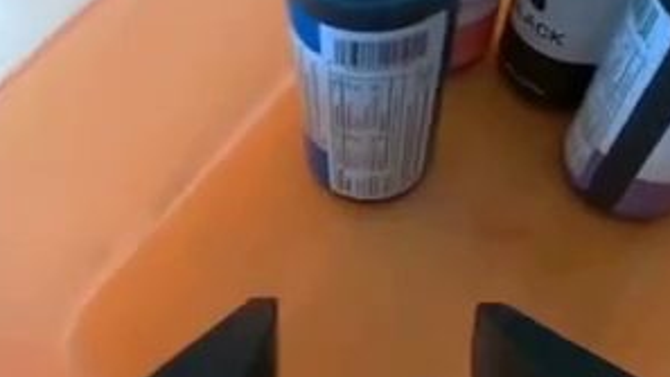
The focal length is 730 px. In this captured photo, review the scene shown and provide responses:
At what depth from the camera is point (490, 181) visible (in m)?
0.194

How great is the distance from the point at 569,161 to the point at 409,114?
5.7cm

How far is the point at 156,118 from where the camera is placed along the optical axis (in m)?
0.207

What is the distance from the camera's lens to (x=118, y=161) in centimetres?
20.1

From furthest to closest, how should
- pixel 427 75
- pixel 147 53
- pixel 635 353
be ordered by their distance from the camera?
pixel 147 53
pixel 635 353
pixel 427 75

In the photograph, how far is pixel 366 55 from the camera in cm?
13.7

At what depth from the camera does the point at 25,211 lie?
0.195 m

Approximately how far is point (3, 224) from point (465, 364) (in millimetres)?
126

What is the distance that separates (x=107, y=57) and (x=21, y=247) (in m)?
0.062

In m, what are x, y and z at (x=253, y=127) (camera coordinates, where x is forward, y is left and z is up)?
(0.204, 0.023, 0.017)

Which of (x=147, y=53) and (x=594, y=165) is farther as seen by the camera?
(x=147, y=53)

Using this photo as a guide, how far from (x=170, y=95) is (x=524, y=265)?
0.109m

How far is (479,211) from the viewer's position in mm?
191

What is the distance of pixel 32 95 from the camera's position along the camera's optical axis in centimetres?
21.2

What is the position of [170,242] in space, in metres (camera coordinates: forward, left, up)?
(0.189, 0.043, -0.014)

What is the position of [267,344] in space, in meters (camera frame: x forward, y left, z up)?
(0.088, 0.008, -0.019)

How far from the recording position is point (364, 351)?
17.5 cm

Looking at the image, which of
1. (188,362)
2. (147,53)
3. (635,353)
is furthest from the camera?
(147,53)

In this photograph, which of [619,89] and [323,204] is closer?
[619,89]

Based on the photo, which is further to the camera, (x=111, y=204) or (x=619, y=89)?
(x=111, y=204)

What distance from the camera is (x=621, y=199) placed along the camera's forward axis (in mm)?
179
